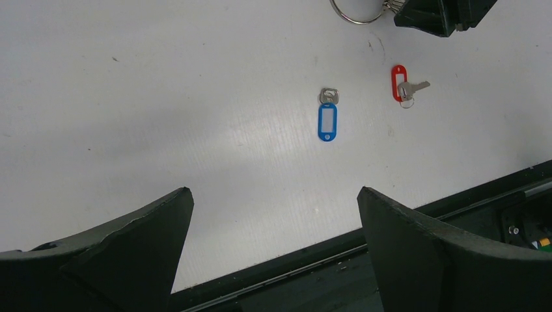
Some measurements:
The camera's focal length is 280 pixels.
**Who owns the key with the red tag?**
Can't tell from the photo

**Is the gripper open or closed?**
It is open

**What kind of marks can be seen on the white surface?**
Small dark specks and scuffs

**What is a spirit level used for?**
It is used to check whether a surface is perfectly horizontal or vertical.

**What's the camera's distance to the spot @ (327, 121)?**
35.8 centimeters.

**How much further from the lens than pixel (62, 43) is pixel (367, 113)?**
8.2 centimeters.

